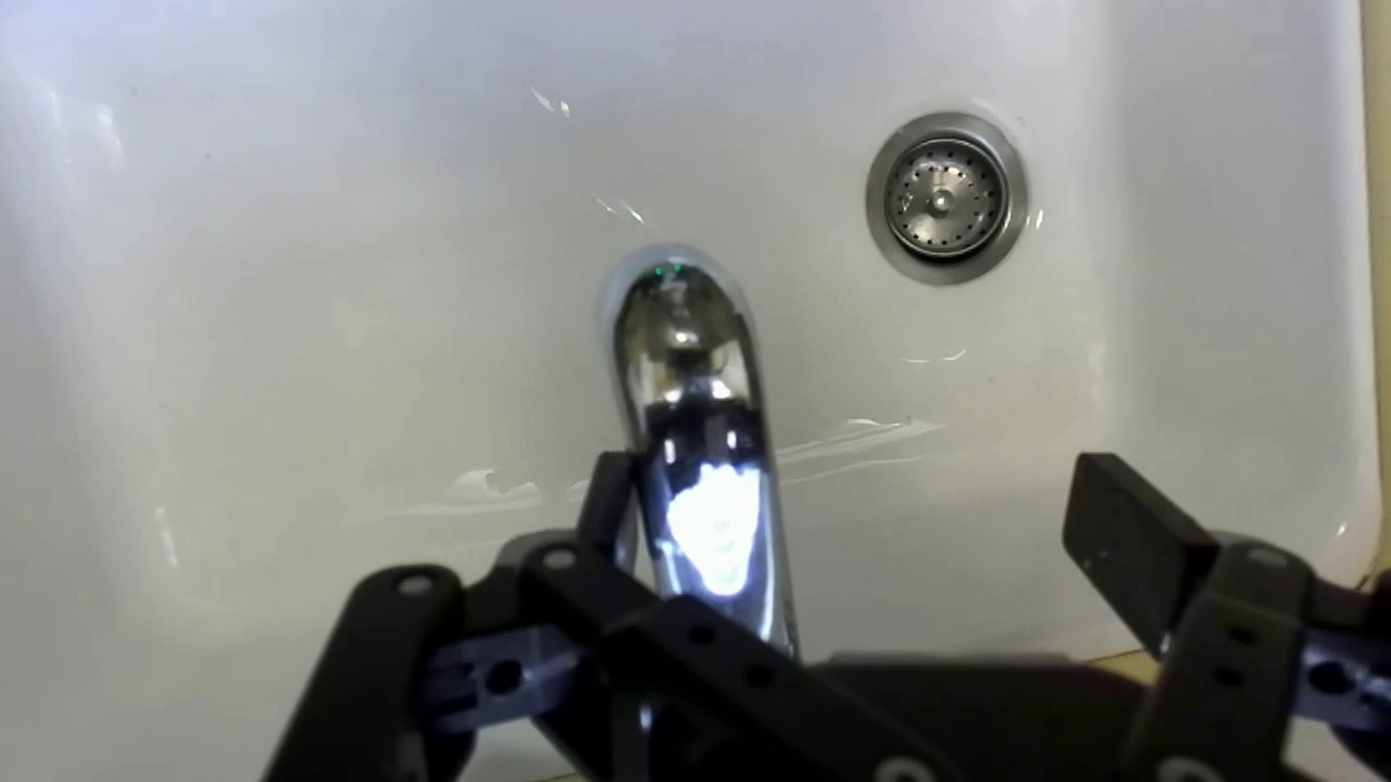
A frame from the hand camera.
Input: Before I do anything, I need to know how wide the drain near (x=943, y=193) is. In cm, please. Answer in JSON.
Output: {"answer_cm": 10.8}
